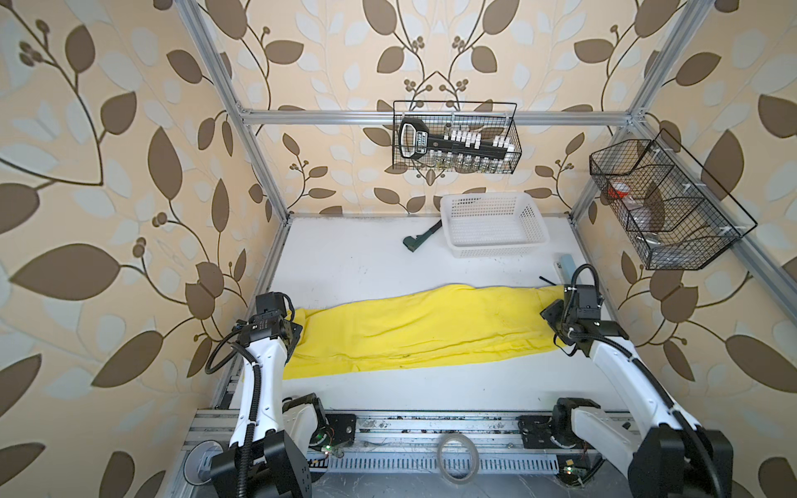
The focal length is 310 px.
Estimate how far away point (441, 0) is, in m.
0.733
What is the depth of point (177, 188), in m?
0.718
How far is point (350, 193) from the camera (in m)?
1.180
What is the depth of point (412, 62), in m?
0.831
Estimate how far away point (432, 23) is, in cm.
76.4
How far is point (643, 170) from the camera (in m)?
0.864
